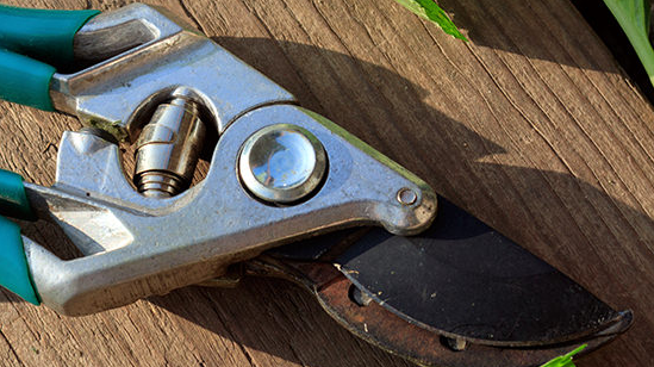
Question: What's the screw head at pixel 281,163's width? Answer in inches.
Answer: Roughly 0.6 inches

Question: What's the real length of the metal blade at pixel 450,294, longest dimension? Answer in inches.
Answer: Roughly 2.3 inches

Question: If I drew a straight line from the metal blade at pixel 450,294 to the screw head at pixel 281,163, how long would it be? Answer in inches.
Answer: Roughly 1.3 inches

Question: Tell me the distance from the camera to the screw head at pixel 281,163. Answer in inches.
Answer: Roughly 7.7 inches

